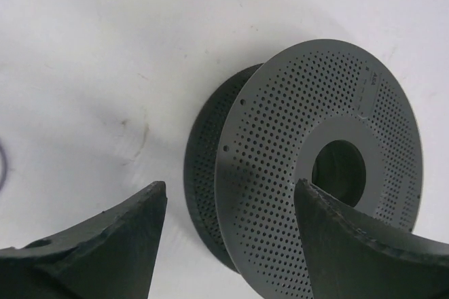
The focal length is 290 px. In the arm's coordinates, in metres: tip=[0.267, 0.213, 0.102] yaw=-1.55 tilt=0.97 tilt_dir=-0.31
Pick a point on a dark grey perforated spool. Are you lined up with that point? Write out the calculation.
Dark grey perforated spool: pixel (283, 114)
Where the gripper would land if it went straight down: (212, 182)
Offset right in the picture ≈ 0.049 m
Offset up in the picture ≈ 0.042 m
Picture right, in the arm's axes = (cos(yaw), sin(yaw)) = (cos(-1.55), sin(-1.55)) = (0.021, -1.000)
Picture up, in the arm's axes = (-sin(yaw), cos(yaw)) = (1.000, 0.021)
Move = offset right * picture right + offset up * picture up = 0.049 * (0.021, -1.000) + 0.042 * (1.000, 0.021) = (0.043, -0.048) m
Goal = tip + move = (0.267, 0.213) + (0.043, -0.048) = (0.310, 0.165) m
Distance to move = sqrt(0.043^2 + (-0.048)^2) = 0.064 m
Lined up (within 0.02 m)? 0.064 >= 0.02, so no
